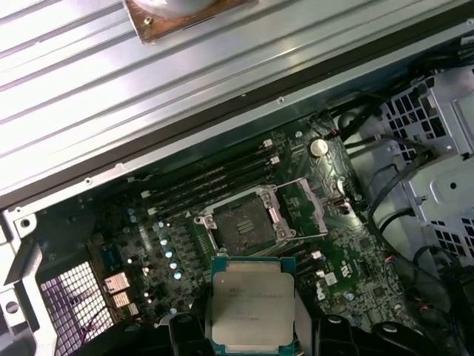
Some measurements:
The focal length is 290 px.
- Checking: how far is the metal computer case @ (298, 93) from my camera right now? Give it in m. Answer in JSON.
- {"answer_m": 0.193}
